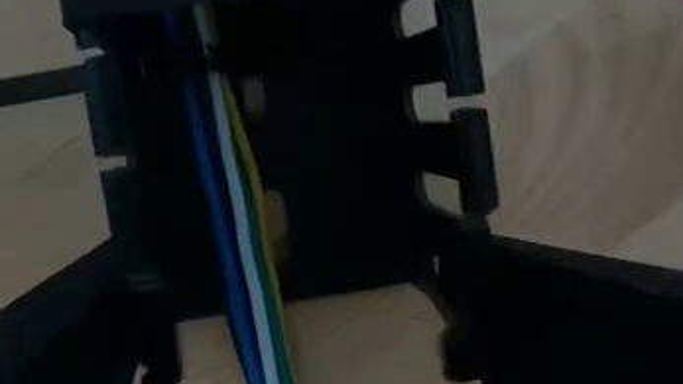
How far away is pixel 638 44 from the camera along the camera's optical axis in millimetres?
137

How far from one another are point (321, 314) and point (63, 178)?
57 millimetres

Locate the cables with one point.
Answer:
[247,243]

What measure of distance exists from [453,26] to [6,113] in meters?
0.082

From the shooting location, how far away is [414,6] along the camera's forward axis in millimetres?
123

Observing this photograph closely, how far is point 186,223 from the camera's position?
0.373 ft

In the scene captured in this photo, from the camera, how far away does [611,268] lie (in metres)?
0.079

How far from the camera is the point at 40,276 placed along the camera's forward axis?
0.117m

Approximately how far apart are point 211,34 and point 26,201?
49 mm

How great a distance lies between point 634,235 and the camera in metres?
0.140

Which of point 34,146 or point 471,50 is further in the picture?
point 34,146

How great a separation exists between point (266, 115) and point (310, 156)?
11 mm

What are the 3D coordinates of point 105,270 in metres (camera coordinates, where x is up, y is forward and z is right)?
(-0.011, 0.082, -0.031)

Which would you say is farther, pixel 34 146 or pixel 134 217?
pixel 34 146

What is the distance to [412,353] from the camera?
134 millimetres

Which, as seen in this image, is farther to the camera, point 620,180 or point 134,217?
point 620,180

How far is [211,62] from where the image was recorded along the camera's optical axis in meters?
0.105

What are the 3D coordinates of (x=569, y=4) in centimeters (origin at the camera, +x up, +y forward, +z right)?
(3.8, 13.3, 4.5)
